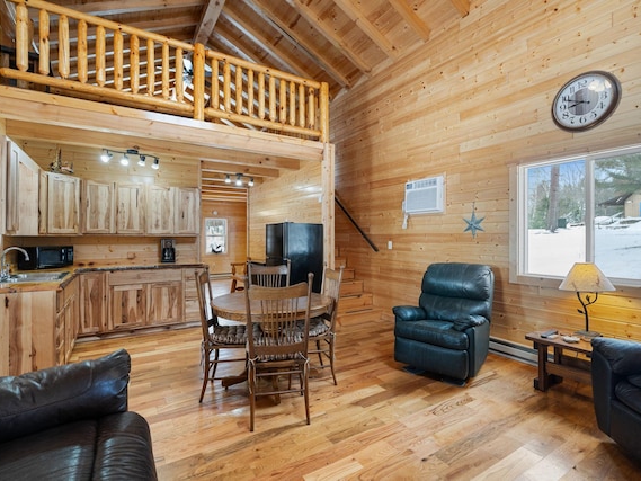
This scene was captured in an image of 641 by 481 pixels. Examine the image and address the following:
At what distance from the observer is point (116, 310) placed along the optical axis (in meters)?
4.33

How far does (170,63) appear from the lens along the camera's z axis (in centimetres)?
609

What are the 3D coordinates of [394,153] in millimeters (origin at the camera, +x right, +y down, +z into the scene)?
(1163, -1348, 5001)

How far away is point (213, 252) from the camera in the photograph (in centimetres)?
1065

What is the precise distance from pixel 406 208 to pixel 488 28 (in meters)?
2.34

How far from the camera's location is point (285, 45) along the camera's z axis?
5676 mm

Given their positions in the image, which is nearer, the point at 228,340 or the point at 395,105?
the point at 228,340

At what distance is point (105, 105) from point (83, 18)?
87 centimetres

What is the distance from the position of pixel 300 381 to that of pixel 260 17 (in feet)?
18.0

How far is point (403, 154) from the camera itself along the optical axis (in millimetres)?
4839

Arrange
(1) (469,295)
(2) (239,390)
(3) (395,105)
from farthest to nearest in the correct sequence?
(3) (395,105) > (1) (469,295) > (2) (239,390)

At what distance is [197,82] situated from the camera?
3.89m

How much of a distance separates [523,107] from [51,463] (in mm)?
4424

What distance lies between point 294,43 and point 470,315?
512cm

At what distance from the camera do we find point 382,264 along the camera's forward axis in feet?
17.2

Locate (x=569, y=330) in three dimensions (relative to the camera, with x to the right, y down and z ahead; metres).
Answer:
(2.37, 0.86, 3.03)

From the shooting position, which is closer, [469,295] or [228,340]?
[228,340]

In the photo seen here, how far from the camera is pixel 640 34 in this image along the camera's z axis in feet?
8.63

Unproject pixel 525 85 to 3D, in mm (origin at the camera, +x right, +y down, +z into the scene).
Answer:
(2173, -1644, 3378)

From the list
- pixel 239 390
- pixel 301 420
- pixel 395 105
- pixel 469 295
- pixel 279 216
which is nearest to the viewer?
pixel 301 420

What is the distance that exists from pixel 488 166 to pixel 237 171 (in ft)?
15.4

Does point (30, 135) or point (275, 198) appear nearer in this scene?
point (30, 135)

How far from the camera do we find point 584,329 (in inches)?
117
